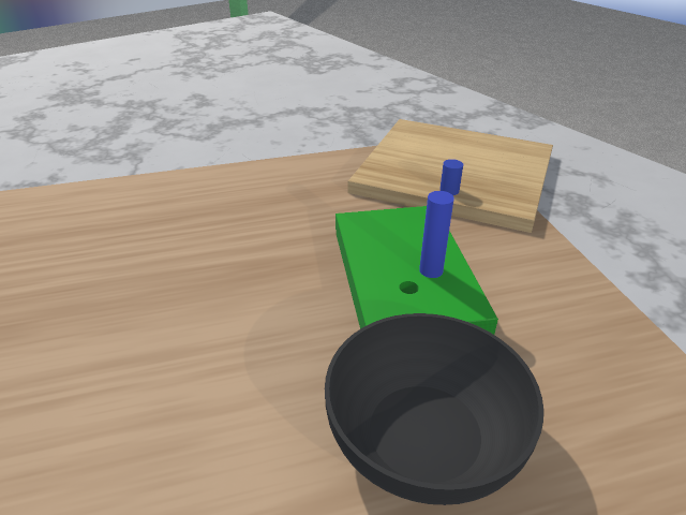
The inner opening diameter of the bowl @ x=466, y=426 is 9 centimetres.
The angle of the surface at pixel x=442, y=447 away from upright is 90°.
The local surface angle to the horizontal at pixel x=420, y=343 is 63°.
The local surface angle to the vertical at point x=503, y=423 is 48°.
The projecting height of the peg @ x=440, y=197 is 5 centimetres.
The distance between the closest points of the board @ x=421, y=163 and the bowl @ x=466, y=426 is 15 centimetres.
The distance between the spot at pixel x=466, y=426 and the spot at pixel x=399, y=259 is 12 centimetres.
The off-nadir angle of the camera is 52°.
